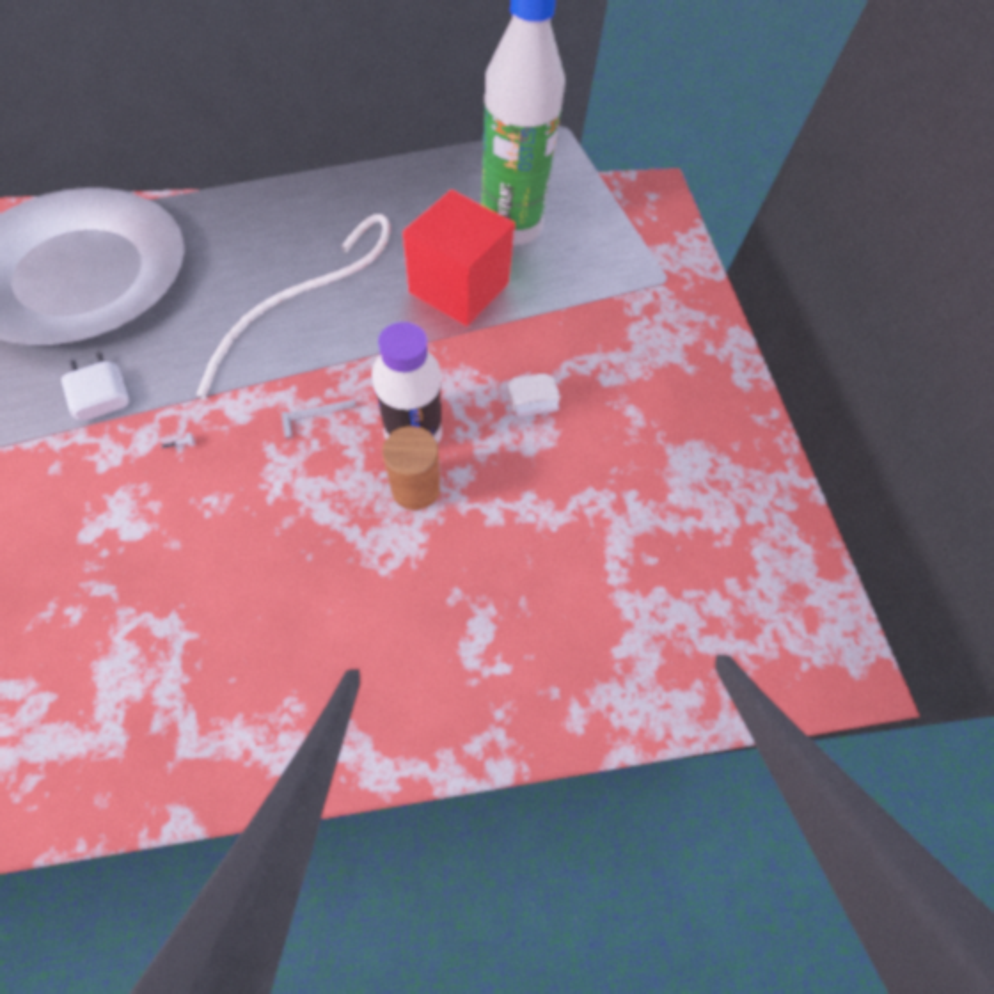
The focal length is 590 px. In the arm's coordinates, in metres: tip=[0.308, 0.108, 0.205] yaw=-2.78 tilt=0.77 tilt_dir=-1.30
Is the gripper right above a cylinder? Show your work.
Cylinder: at (412, 467)
Going straight down, the gripper lands at: (496, 729)
Offset right in the image ≈ -0.051 m
Offset up in the image ≈ 0.154 m
Image right, in the arm's axes = (cos(yaw), sin(yaw)) = (cos(-2.78), sin(-2.78)) = (-0.935, -0.354)
Image up, in the arm's axes = (-sin(yaw), cos(yaw)) = (0.354, -0.935)
Move = offset right * image right + offset up * image up = -0.051 * (-0.935, -0.354) + 0.154 * (0.354, -0.935) = (0.102, -0.126) m
Goal = tip + move = (0.308, 0.108) + (0.102, -0.126) = (0.410, -0.018) m
Length of the move = sqrt(0.102^2 + (-0.126)^2) = 0.162 m
Lined up (within 0.02 m)? 0.162 >= 0.02, so no
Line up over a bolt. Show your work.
Bolt: at (178, 442)
Going straight down, the gripper lands at: (496, 729)
Offset right in the image ≈ -0.226 m
Offset up in the image ≈ 0.203 m
Image right, in the arm's axes = (cos(yaw), sin(yaw)) = (cos(-2.78), sin(-2.78)) = (-0.935, -0.354)
Image up, in the arm's axes = (-sin(yaw), cos(yaw)) = (0.354, -0.935)
Move = offset right * image right + offset up * image up = -0.226 * (-0.935, -0.354) + 0.203 * (0.354, -0.935) = (0.283, -0.110) m
Goal = tip + move = (0.308, 0.108) + (0.283, -0.110) = (0.591, -0.002) m
Length of the move = sqrt(0.283^2 + (-0.110)^2) = 0.304 m
Lined up before the move (within 0.02 m)? 0.304 >= 0.02, so no
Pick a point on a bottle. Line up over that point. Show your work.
Bottle: at (407, 380)
Going straight down, the gripper lands at: (496, 729)
Offset right in the image ≈ -0.054 m
Offset up in the image ≈ 0.202 m
Image right, in the arm's axes = (cos(yaw), sin(yaw)) = (cos(-2.78), sin(-2.78)) = (-0.935, -0.354)
Image up, in the arm's axes = (-sin(yaw), cos(yaw)) = (0.354, -0.935)
Move = offset right * image right + offset up * image up = -0.054 * (-0.935, -0.354) + 0.202 * (0.354, -0.935) = (0.122, -0.170) m
Goal = tip + move = (0.308, 0.108) + (0.122, -0.170) = (0.430, -0.062) m
Length of the move = sqrt(0.122^2 + (-0.170)^2) = 0.209 m
Lined up before the move (within 0.02 m)? 0.209 >= 0.02, so no
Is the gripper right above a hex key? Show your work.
Hex key: at (309, 414)
Going straight down, the gripper lands at: (496, 729)
Offset right in the image ≈ -0.135 m
Offset up in the image ≈ 0.230 m
Image right, in the arm's axes = (cos(yaw), sin(yaw)) = (cos(-2.78), sin(-2.78)) = (-0.935, -0.354)
Image up, in the arm's axes = (-sin(yaw), cos(yaw)) = (0.354, -0.935)
Move = offset right * image right + offset up * image up = -0.135 * (-0.935, -0.354) + 0.230 * (0.354, -0.935) = (0.208, -0.167) m
Goal = tip + move = (0.308, 0.108) + (0.208, -0.167) = (0.516, -0.059) m
Length of the move = sqrt(0.208^2 + (-0.167)^2) = 0.267 m
Lined up (within 0.02 m)? 0.267 >= 0.02, so no
